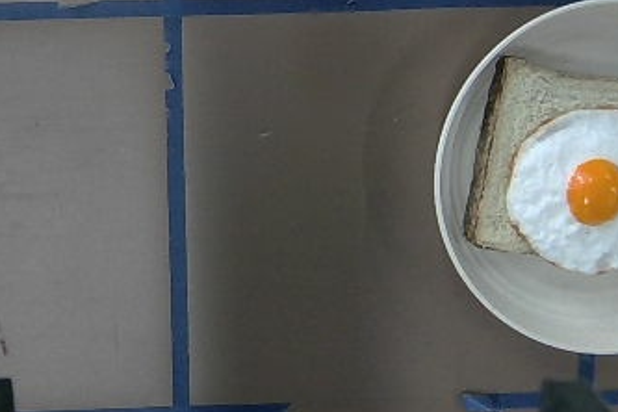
Q1. If the picture were mirrored top-to-bottom, would the bread at pixel <529, 93> then sit nearer the top edge than the fried egg at pixel <592, 173>?
A1. No

Q2. To keep a napkin apart from the fried egg at pixel <592, 173>, which side of the photo, left or right, should it be placed on?
A2. Left

Q3. In the camera's view, shifting the gripper which way, right or left, would narrow the sideways gap to the fried egg at pixel <592, 173>?
A3. Right

